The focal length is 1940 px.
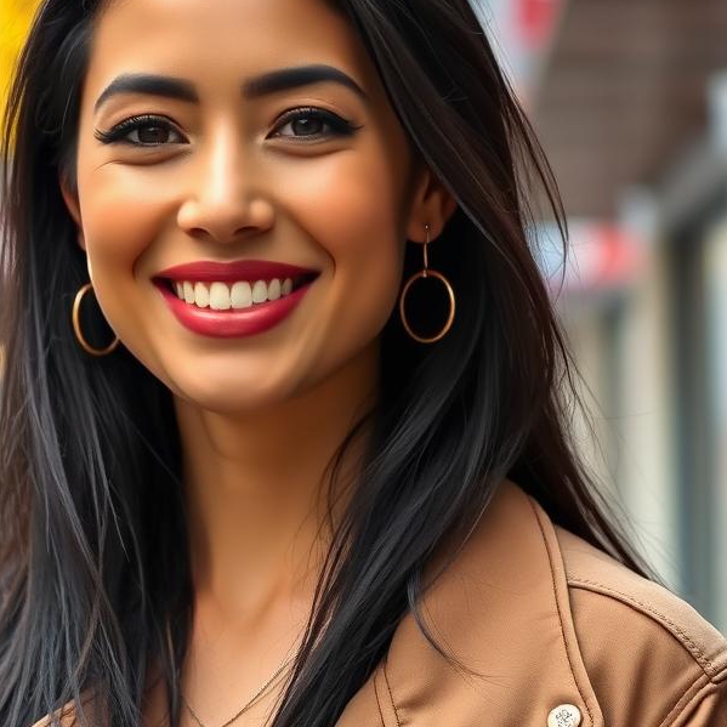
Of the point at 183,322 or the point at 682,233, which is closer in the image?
the point at 183,322

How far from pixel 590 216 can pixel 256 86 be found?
11.0m

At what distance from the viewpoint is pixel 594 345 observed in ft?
67.0

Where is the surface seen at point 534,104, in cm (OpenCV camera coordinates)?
(76, -115, 869)

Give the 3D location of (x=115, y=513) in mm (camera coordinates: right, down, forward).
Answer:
(-286, 174, 2222)

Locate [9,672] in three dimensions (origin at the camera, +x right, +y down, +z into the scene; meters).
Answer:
(-0.40, 0.35, 2.14)

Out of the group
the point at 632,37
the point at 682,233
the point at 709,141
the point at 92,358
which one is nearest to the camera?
the point at 92,358

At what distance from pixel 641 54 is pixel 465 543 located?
5.78 meters

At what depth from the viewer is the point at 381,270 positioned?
1.97 metres

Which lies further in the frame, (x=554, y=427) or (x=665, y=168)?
(x=665, y=168)

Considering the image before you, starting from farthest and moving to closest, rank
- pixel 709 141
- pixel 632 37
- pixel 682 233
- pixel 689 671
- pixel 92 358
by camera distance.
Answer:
pixel 682 233
pixel 709 141
pixel 632 37
pixel 92 358
pixel 689 671

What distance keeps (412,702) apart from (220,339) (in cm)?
41

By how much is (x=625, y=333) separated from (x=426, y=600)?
46.7ft

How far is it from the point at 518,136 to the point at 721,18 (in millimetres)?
4986

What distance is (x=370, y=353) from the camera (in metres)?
2.14

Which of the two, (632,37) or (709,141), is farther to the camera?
(709,141)

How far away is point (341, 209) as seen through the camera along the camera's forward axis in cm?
192

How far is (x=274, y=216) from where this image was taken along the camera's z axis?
1.92 m

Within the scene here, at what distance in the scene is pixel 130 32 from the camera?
6.51ft

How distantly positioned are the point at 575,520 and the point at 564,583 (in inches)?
7.4

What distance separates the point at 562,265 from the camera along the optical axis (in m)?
2.26

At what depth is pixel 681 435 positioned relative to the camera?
1147 cm

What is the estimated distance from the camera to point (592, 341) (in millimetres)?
20478
